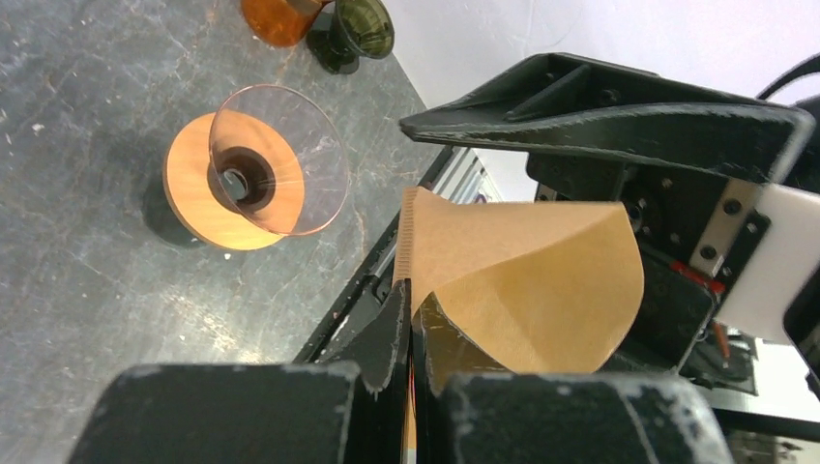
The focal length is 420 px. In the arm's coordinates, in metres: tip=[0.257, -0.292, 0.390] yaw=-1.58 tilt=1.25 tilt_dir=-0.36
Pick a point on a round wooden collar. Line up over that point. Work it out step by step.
Round wooden collar: pixel (215, 222)
Spot straight below the gripper: (411, 285)
Offset right in the image: about 0.015 m, ignoring height (the point only appears left of the landing spot because of the viewpoint)
Offset up in the image: about 0.068 m
Image right, in the arm's axes = (cos(yaw), sin(yaw)) = (cos(-1.58), sin(-1.58)) = (-0.009, -1.000)
Image up, in the arm's axes = (-sin(yaw), cos(yaw)) = (1.000, -0.009)
Move = offset right * image right + offset up * image up = 0.015 * (-0.009, -1.000) + 0.068 * (1.000, -0.009) = (0.068, -0.016) m
Target = tip + move = (0.257, -0.292) + (0.068, -0.016) = (0.325, -0.308) m
Distance to move = sqrt(0.068^2 + (-0.016)^2) = 0.070 m
Lined up before the move (within 0.02 m)? 0.070 >= 0.02, so no
